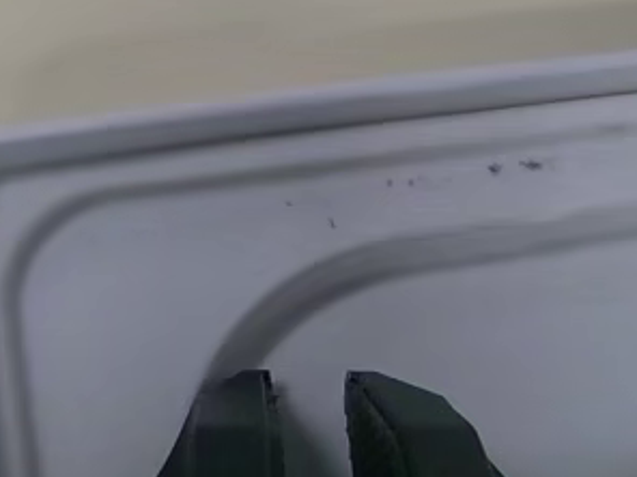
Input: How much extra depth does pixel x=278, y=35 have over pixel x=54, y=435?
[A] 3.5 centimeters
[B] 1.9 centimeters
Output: [A]
